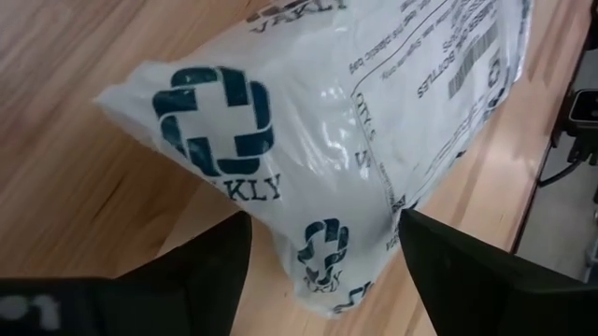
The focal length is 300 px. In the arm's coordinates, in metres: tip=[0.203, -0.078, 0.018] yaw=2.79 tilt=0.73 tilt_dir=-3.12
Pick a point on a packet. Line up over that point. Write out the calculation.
Packet: at (326, 279)
Where the gripper would land: (328, 223)
Gap right in the image ≈ -0.015 m
Gap up in the image ≈ -0.011 m
Image right, in the arm's axes = (cos(yaw), sin(yaw)) = (cos(2.79), sin(2.79)) = (-0.939, 0.344)
Image up, in the arm's axes = (-sin(yaw), cos(yaw)) = (-0.344, -0.939)
Move = gap right × image right + gap up × image up = -0.015 × (-0.939, 0.344) + (-0.011) × (-0.344, -0.939) = (0.018, 0.005) m
Target = tip + move = (0.203, -0.078) + (0.018, 0.005) = (0.221, -0.073) m
Length of the move = √(0.018² + 0.005²) = 0.019 m
Already lined up (within 0.02 m)? 0.019 < 0.02, so yes
